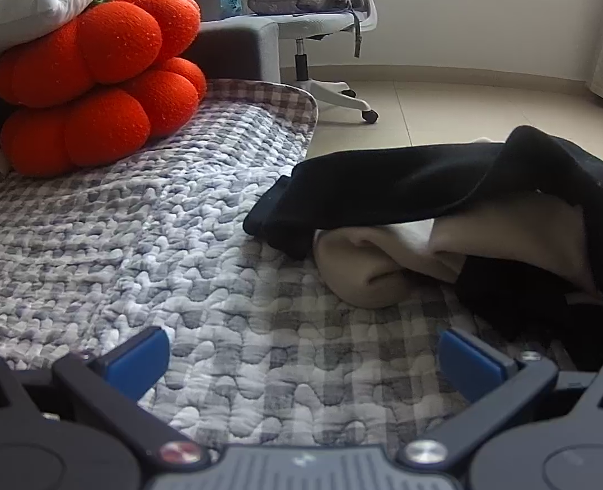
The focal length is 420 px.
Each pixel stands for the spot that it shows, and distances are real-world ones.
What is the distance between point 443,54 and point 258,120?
1840 millimetres

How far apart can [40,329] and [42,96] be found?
0.377 m

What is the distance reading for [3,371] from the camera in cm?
7.6

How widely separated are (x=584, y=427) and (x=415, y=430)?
0.168 metres

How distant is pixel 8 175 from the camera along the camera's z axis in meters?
0.588

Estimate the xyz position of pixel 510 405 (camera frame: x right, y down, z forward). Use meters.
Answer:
(0.043, 0.033, 0.074)

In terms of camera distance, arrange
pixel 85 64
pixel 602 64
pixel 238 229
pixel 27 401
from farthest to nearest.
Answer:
1. pixel 602 64
2. pixel 85 64
3. pixel 238 229
4. pixel 27 401

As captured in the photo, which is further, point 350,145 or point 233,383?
point 350,145

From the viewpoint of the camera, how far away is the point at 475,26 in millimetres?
1962

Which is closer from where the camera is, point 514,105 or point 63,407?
point 63,407

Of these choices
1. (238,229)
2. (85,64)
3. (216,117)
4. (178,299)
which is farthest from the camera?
(216,117)

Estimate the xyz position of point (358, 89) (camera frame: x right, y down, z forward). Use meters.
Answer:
(0.298, -0.806, 2.064)

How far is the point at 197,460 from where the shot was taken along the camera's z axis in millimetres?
60

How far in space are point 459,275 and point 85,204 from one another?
42.9cm

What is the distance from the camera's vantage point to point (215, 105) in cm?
74.9

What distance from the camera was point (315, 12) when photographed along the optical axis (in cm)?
141.5

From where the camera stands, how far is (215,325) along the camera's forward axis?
11.06 inches

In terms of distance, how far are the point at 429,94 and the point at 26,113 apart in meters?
1.908

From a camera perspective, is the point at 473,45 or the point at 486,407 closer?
the point at 486,407

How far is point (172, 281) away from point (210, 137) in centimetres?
36.2

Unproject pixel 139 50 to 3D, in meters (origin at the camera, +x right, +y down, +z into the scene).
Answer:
(-0.232, -0.277, 0.520)

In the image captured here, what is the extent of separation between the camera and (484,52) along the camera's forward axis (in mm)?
2046

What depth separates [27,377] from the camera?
85 mm
